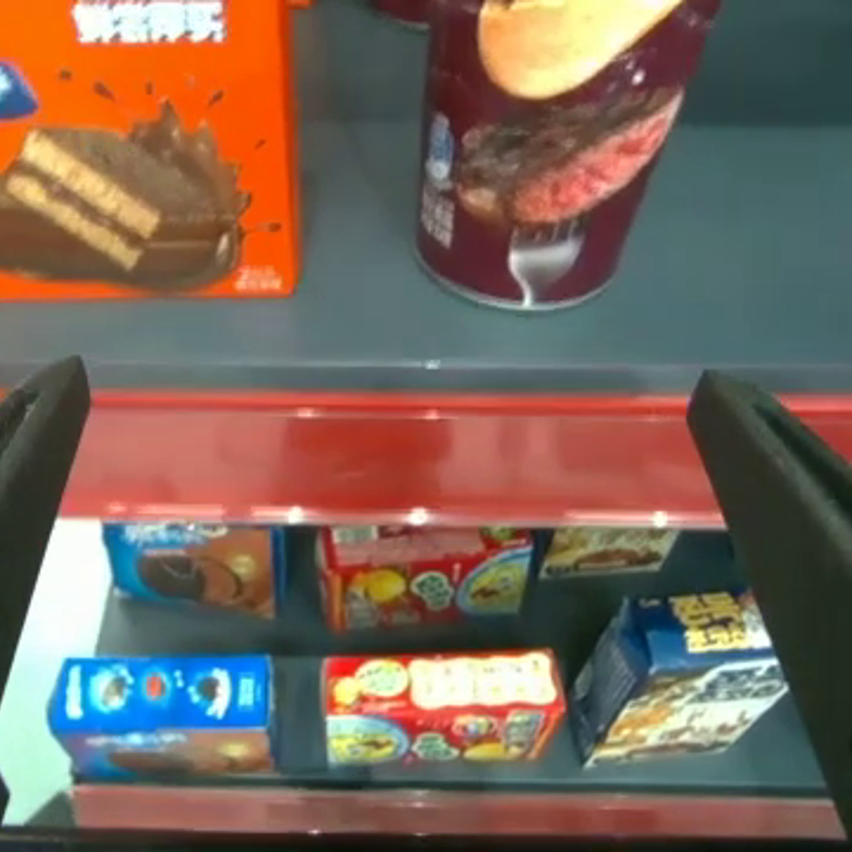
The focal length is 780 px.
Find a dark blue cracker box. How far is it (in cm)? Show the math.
Position in the image: (150, 713)
Edges: (50, 719), (270, 715)
Size in pixels = √((270 - 50)² + (719 - 715)²) = 220 px
True size ≈ 13.2 cm
Distance = focal length × true size / size in pixels = 780 × 13.2 / 220 = 46.8 cm
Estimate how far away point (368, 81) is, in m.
0.32
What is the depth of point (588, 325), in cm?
22.7
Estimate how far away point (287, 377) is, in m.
0.22
